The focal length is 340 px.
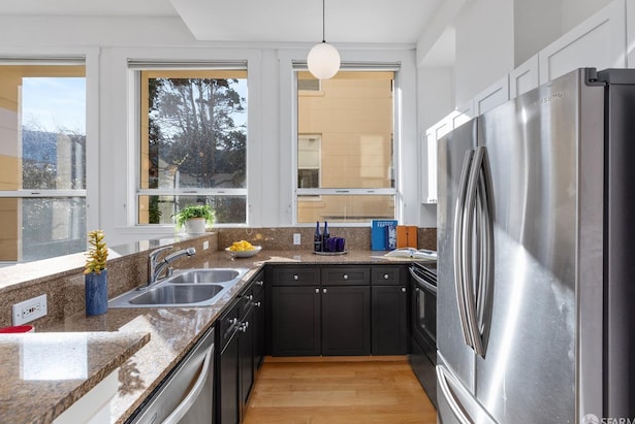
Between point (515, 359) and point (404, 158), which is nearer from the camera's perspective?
point (515, 359)

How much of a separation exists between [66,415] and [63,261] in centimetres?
138

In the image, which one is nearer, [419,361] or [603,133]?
[603,133]

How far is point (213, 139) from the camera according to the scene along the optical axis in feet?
11.7

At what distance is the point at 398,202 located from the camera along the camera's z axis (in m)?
3.57

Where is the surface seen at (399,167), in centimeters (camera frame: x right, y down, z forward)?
(86, -47, 354)

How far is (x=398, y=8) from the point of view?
9.32 feet

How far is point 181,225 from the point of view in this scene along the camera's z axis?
3271 mm

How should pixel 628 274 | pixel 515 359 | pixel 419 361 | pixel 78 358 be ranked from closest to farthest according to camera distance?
1. pixel 78 358
2. pixel 628 274
3. pixel 515 359
4. pixel 419 361

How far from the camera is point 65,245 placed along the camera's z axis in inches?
136

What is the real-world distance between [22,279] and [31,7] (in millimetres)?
3378

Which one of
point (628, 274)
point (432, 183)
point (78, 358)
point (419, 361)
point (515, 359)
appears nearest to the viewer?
point (78, 358)

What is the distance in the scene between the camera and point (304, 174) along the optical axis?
359 centimetres

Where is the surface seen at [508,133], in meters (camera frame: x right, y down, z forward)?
(0.60, -0.24, 1.05)

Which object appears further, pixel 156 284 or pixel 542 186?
pixel 156 284

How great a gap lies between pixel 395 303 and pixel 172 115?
9.59 feet

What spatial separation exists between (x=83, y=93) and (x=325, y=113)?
2515 millimetres

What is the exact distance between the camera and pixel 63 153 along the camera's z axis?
3482 millimetres

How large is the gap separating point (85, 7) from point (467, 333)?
4.11m

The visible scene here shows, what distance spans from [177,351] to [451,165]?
1.24 metres

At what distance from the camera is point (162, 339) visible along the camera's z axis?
1.12m

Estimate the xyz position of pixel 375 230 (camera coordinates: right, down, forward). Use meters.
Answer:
(0.59, 0.19, 3.42)

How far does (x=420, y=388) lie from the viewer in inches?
95.3
